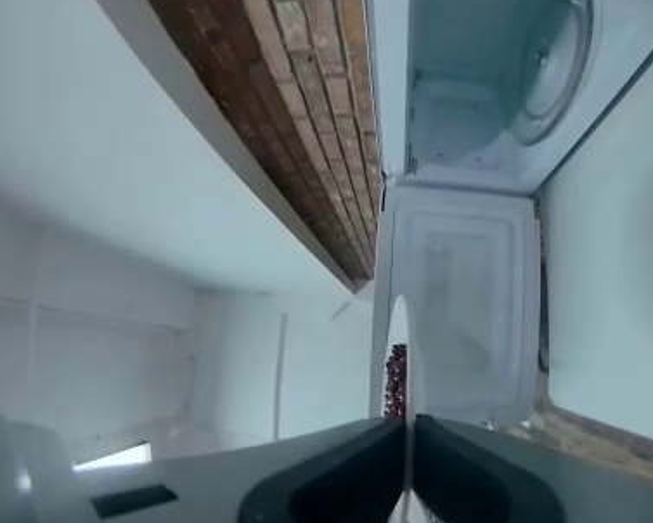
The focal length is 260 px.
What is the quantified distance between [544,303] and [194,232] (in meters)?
1.316

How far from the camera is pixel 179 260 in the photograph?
5.799 ft

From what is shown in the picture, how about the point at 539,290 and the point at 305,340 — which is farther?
the point at 305,340

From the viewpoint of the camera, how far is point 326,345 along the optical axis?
7.775 feet

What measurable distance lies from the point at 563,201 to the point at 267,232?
103.8cm

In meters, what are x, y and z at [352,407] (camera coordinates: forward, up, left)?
(2.132, -1.295, -0.171)

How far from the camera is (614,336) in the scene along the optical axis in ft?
0.447

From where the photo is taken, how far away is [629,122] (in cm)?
12.5

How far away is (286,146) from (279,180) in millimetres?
204

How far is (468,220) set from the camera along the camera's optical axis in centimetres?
33.9

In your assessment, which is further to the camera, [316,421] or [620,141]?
[316,421]

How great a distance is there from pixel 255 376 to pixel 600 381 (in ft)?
8.894

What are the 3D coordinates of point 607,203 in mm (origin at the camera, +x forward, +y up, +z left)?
(163, 71, -272)

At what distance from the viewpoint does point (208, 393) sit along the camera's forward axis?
256.9 cm

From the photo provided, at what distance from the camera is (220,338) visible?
2695 millimetres

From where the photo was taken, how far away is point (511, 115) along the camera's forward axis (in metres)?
0.338

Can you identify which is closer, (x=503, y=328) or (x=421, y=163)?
(x=503, y=328)

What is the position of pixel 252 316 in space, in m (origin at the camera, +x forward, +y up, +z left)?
(2.671, -0.528, 0.754)

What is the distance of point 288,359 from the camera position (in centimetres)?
243.5

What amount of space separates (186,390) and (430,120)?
10.378 feet

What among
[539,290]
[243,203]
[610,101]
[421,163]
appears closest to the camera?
[610,101]

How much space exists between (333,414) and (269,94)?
2352mm

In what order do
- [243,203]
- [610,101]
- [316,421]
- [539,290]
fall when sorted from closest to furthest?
[610,101], [539,290], [243,203], [316,421]
